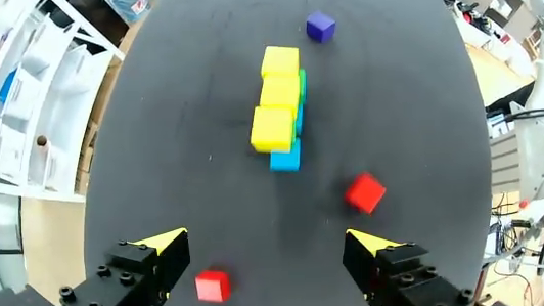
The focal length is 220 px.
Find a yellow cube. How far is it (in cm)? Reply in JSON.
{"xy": [272, 129], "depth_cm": 16.8}
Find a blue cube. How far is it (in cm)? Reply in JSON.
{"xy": [281, 162], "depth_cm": 22.1}
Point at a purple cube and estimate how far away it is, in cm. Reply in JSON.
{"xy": [320, 26], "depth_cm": 25.3}
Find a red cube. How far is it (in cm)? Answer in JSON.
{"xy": [365, 192], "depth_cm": 20.4}
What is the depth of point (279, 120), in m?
0.17
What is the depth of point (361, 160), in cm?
23.9
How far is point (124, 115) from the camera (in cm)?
30.3
